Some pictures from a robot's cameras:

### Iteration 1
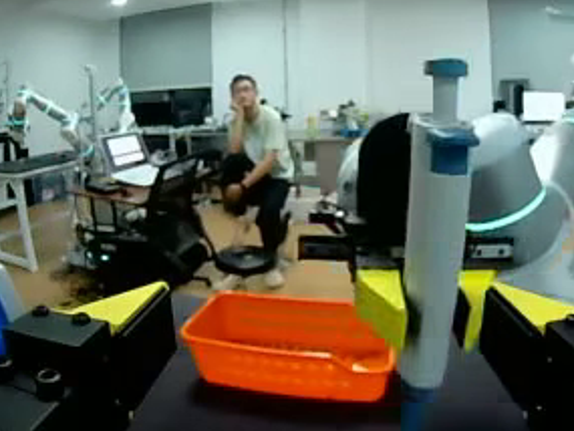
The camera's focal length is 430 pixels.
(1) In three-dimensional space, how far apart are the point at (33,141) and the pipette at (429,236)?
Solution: The segment joining the point at (33,141) and the pipette at (429,236) has a length of 560 cm.
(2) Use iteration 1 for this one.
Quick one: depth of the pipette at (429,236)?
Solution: The camera depth at the pipette at (429,236) is 16 cm.

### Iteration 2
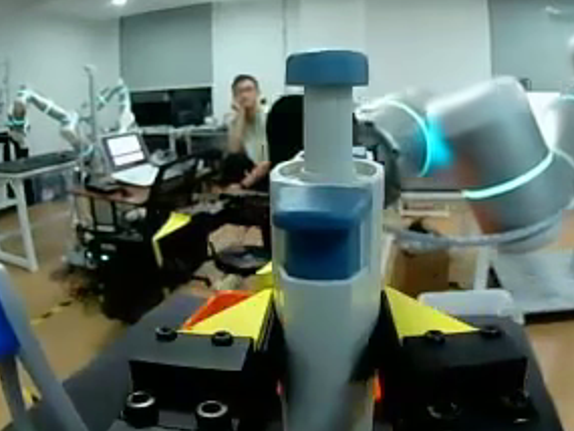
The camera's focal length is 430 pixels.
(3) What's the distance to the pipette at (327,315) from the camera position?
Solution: The camera is separated from the pipette at (327,315) by 10 cm.
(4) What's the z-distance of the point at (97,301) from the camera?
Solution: The point at (97,301) has a depth from the camera of 245 cm.

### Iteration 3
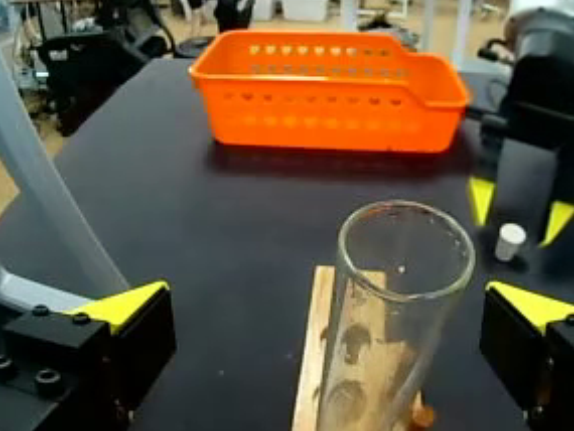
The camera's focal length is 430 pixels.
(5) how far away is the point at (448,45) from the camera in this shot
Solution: Judging by eye, the point at (448,45) is 288 cm from the camera.
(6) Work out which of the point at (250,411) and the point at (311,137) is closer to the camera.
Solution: For the point at (250,411) versus the point at (311,137), closer to the camera is the point at (250,411).
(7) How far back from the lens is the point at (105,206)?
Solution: From the lens, the point at (105,206) is about 39 cm away.
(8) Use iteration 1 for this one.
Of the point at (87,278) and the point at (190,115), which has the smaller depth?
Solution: Checking the point at (87,278) against the point at (190,115), the one with less depth is the point at (87,278).
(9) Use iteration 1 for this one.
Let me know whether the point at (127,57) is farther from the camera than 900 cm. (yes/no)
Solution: no
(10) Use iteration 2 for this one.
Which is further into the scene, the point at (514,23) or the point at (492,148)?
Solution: Comparing the point at (514,23) with the point at (492,148), the object at greater depth is the point at (514,23).
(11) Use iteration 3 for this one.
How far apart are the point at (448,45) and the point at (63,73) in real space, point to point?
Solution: In the real scene, the point at (448,45) and the point at (63,73) are separated by 266 cm, point to point.
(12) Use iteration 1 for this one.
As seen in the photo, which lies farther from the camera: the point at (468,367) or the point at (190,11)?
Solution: When the point at (468,367) and the point at (190,11) are compared by camera distance, the farther is the point at (190,11).
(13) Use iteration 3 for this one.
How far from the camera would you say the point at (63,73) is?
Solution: Looking through the camera, the point at (63,73) is about 148 cm away.
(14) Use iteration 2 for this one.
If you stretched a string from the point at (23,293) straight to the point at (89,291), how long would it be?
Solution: The distance separating the point at (23,293) and the point at (89,291) is roughly 50 cm.
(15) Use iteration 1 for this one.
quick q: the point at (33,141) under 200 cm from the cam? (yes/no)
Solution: no
